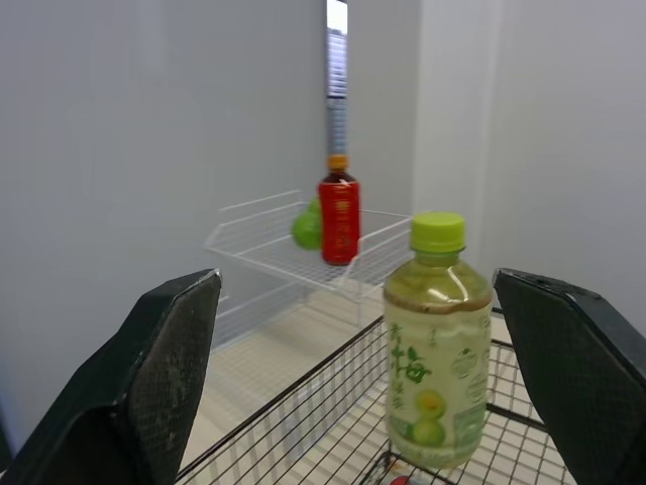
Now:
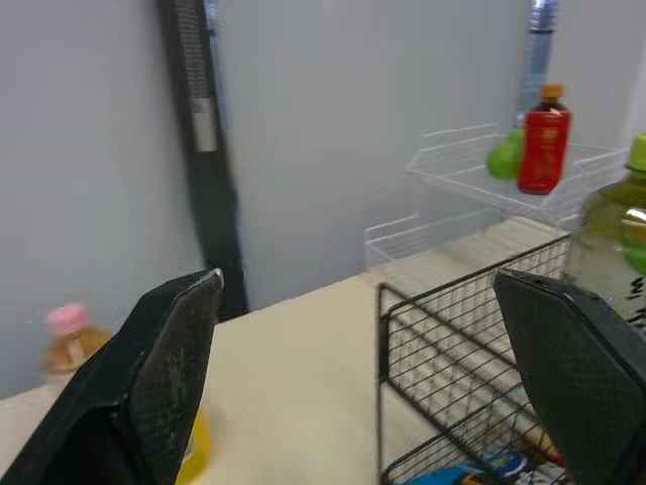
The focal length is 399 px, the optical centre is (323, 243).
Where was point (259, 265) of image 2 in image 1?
[29, 389]
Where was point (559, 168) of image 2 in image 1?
[356, 238]
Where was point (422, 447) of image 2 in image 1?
out of view
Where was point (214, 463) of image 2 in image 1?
out of view
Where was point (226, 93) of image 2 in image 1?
out of view
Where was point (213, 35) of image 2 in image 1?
out of view
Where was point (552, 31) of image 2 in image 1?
[344, 98]
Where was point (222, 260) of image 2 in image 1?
out of view
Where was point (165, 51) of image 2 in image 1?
out of view
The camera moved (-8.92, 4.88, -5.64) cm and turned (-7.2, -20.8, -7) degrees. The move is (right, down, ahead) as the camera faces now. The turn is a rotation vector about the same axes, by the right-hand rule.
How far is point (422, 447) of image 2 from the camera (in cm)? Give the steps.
Same point in image 1: out of view, so can't triangulate
Depth by eye ≈ 33.0 cm
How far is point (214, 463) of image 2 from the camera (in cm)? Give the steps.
Same point in image 1: out of view, so can't triangulate
Depth by eye ≈ 38.5 cm
